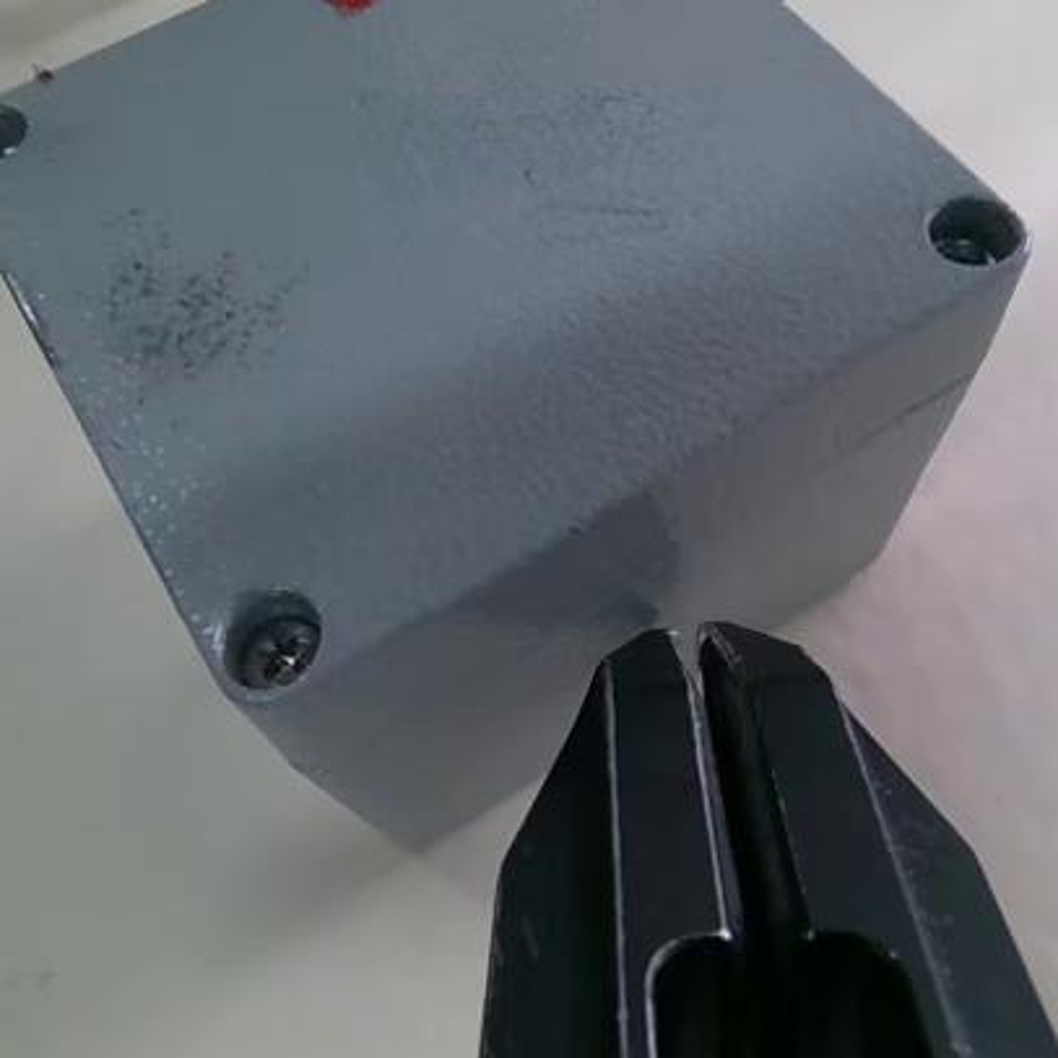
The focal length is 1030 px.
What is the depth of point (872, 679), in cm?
12.7
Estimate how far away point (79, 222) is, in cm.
8.9
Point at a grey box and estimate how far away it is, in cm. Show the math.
Position in the image: (487, 336)
Edges: (129, 510), (895, 107)
Span in pixels = sqrt((895 - 129)^2 + (510 - 107)^2) = 866 px
Actual span: about 7.1 cm
Depth = focal length * actual span / span in pixels = 1030 * 7.1 / 866 = 8.4 cm
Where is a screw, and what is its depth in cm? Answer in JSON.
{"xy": [279, 648], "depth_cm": 7.3}
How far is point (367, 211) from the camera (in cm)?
8.7
